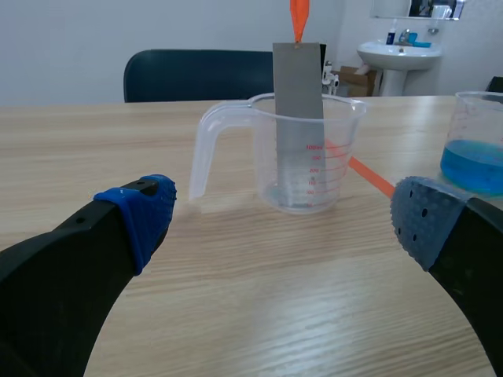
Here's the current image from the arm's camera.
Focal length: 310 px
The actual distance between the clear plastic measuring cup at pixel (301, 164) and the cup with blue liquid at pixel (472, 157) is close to 19.5 centimetres.
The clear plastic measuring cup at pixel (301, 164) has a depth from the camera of 22.5 centimetres.
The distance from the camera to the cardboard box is 201.8 centimetres.
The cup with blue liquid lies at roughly 30.0 centimetres from the camera.
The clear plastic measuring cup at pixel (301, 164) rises 8.8 centimetres from the table.
